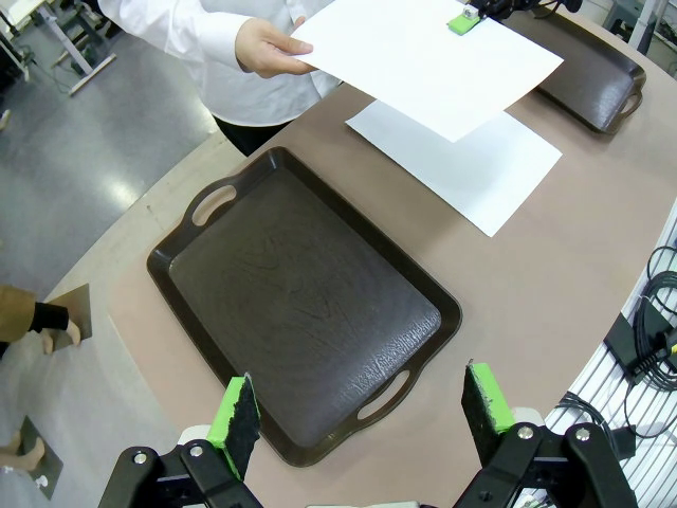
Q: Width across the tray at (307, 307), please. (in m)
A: 0.291 metres
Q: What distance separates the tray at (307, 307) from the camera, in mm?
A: 509 millimetres
